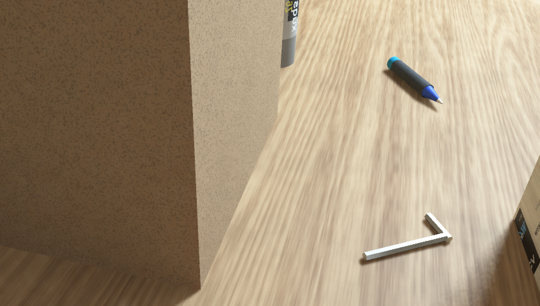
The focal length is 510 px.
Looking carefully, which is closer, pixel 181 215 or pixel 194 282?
pixel 181 215

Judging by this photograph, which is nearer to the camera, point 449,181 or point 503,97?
point 449,181

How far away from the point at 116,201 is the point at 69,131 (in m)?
0.056

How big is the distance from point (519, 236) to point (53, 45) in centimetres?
38.8

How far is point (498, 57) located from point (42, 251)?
657 mm

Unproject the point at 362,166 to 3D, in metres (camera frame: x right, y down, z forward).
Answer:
(0.092, 0.013, 0.509)

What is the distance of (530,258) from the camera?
41.0cm

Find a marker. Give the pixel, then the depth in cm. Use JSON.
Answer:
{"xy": [413, 79], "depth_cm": 64.1}

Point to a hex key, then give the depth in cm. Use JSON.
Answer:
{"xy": [412, 243], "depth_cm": 41.4}

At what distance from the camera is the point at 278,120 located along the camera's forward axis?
1.883 feet

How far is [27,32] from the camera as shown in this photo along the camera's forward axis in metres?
0.284

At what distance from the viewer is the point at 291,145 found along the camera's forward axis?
534mm

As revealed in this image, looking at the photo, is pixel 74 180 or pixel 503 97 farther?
pixel 503 97

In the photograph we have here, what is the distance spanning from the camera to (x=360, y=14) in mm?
868

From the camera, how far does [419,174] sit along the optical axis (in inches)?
19.79

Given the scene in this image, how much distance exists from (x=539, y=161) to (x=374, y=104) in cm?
23.0

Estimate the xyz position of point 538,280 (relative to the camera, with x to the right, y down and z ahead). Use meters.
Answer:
(0.205, 0.097, 0.390)

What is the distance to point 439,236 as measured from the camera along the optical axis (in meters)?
0.423

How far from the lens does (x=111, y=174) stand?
0.329m
